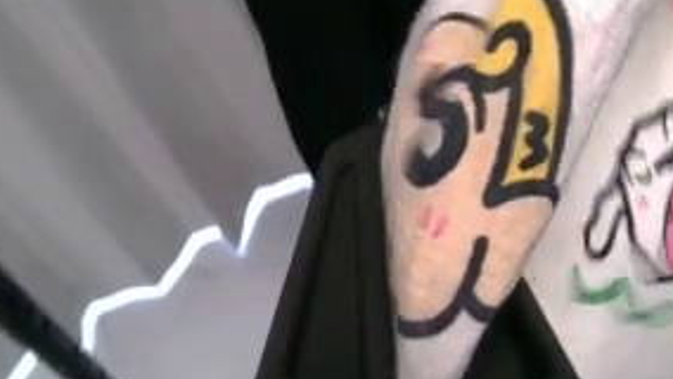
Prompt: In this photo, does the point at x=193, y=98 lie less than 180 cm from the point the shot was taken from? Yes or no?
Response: Yes.

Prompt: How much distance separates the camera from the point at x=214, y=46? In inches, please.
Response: About 51.4 in.

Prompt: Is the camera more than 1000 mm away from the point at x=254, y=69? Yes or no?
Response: Yes.

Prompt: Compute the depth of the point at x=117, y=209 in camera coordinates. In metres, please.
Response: About 1.381 m.

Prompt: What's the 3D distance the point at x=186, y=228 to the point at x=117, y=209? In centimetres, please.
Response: About 15.9 cm.

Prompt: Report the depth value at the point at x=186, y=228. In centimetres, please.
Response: About 149.6 cm.

